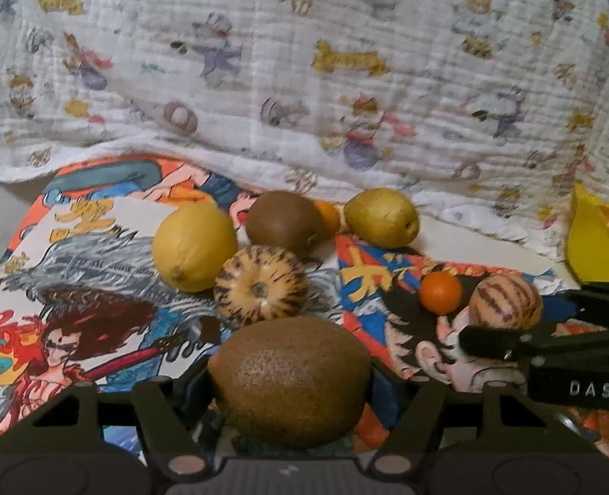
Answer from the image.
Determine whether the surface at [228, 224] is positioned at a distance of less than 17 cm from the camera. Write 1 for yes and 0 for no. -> 0
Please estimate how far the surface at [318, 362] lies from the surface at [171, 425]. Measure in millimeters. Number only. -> 63
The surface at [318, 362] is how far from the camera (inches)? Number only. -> 4.8
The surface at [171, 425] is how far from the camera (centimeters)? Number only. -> 6.9
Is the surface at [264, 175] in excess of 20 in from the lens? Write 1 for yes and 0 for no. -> 0
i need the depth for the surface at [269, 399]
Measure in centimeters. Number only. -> 11.3
